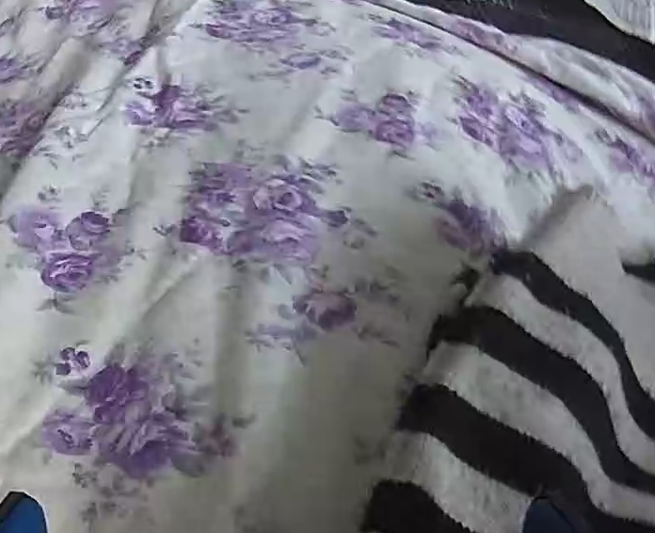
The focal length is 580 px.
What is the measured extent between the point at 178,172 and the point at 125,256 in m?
0.053

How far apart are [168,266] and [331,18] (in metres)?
0.217

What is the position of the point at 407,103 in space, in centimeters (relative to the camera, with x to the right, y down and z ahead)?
(4.1, -8.4, 28.7)

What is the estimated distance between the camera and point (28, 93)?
0.290 meters

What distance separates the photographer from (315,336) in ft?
0.608

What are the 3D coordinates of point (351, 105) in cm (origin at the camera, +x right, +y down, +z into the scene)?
(1.3, -8.1, 28.3)

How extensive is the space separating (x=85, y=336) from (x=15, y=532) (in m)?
0.094

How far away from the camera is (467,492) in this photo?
0.427 feet

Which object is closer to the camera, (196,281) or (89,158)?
(196,281)

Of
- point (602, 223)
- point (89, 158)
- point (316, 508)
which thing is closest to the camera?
point (316, 508)

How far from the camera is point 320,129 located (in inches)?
10.47

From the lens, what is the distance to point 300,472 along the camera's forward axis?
149 mm

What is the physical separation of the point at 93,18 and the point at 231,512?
1.136 ft

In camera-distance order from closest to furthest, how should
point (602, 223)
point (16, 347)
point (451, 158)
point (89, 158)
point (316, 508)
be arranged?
point (316, 508) < point (16, 347) < point (602, 223) < point (89, 158) < point (451, 158)

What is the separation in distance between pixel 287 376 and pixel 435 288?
2.65 inches

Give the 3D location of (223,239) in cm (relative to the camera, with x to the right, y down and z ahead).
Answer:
(-3.8, -1.0, 21.2)

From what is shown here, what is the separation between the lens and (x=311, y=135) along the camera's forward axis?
0.858 feet

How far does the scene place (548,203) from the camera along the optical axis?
27.0cm

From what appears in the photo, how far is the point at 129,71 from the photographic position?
29.0cm

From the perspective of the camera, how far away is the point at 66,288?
0.187 metres

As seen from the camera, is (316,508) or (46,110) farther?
(46,110)

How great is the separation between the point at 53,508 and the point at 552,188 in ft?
0.851

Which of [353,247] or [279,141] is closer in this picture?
[353,247]
